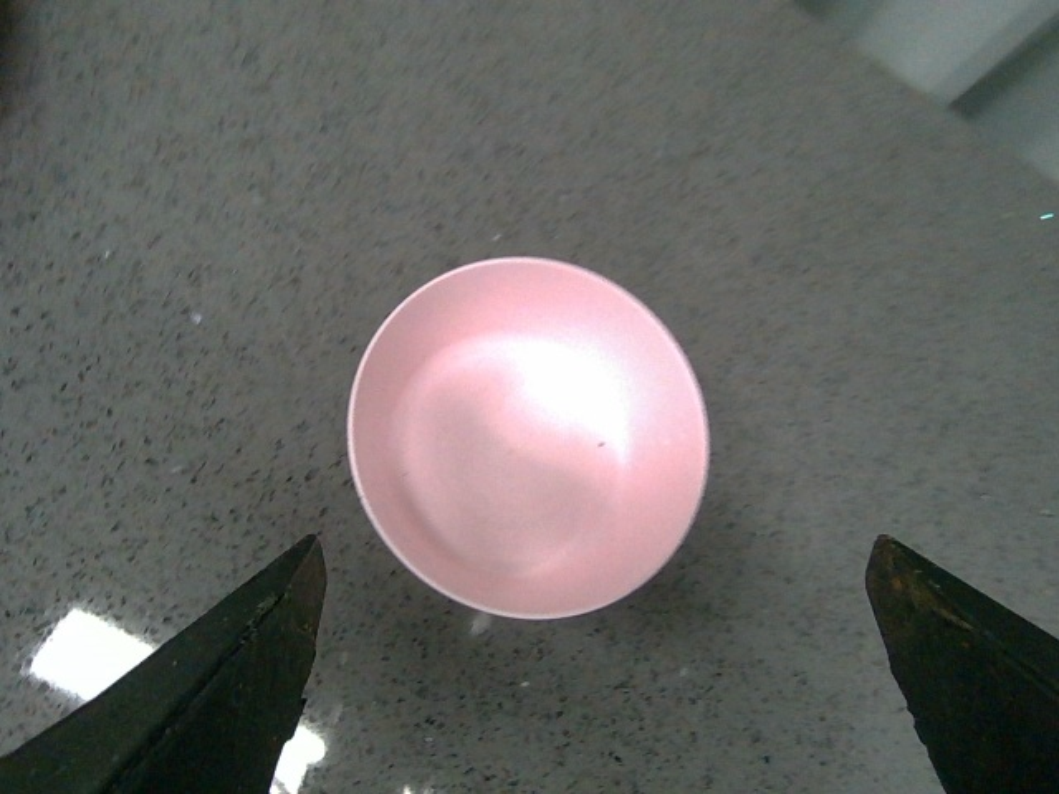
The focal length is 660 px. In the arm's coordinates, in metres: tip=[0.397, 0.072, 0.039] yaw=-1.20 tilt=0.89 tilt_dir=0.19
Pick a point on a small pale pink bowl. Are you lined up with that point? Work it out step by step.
Small pale pink bowl: pixel (531, 434)
Spot straight below the gripper: (473, 596)
Gap right in the picture ≈ 0.027 m
Gap up in the picture ≈ 0.066 m
Picture right, in the arm's axes = (cos(yaw), sin(yaw)) = (cos(-1.20), sin(-1.20)) = (0.362, -0.932)
Picture up, in the arm's axes = (-sin(yaw), cos(yaw)) = (0.932, 0.362)
Move = gap right × picture right + gap up × picture up = 0.027 × (0.362, -0.932) + 0.066 × (0.932, 0.362) = (0.071, -0.001) m
Goal = tip + move = (0.397, 0.072) + (0.071, -0.001) = (0.468, 0.071) m
Length of the move = √(0.071² + (-0.001)²) = 0.071 m
Lined up (within 0.02 m)? 0.071 ≥ 0.02, so no
